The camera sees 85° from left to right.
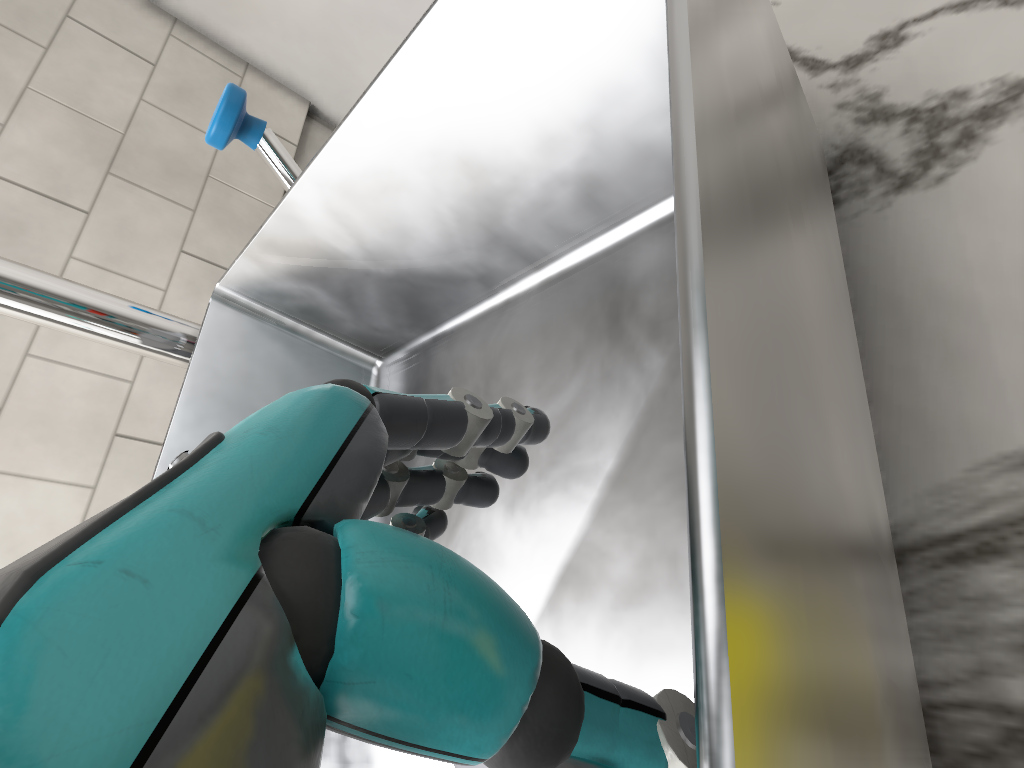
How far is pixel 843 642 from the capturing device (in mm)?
91

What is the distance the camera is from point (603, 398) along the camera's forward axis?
25.3 cm

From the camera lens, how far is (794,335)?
0.350 feet

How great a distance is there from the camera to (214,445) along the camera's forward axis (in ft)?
0.224

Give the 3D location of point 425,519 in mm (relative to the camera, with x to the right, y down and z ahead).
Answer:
(-20, 32, 133)

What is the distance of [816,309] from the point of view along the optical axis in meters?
0.130

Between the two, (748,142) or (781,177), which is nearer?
(748,142)

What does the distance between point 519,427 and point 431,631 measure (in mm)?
72

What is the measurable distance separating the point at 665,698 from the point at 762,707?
19 millimetres

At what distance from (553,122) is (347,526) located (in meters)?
0.214

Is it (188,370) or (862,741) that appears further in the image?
(188,370)

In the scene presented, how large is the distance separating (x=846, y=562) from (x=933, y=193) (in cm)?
13.8

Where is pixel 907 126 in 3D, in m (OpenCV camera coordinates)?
(0.134, -0.087, 0.190)

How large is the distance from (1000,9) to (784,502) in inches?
8.05

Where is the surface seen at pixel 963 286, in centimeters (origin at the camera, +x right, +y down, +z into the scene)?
(13.1, -2.8, 16.3)

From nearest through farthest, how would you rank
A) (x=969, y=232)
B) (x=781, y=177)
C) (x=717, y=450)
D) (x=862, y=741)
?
(x=717, y=450) → (x=862, y=741) → (x=781, y=177) → (x=969, y=232)

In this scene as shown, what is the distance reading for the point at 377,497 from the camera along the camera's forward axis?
0.117m

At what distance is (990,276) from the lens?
0.521 ft

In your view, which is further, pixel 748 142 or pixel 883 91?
pixel 883 91

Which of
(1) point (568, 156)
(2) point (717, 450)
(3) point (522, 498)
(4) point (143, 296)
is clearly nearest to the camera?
(2) point (717, 450)

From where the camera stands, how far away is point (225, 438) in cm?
7.1

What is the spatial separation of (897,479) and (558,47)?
7.14 inches

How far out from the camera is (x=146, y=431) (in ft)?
2.588
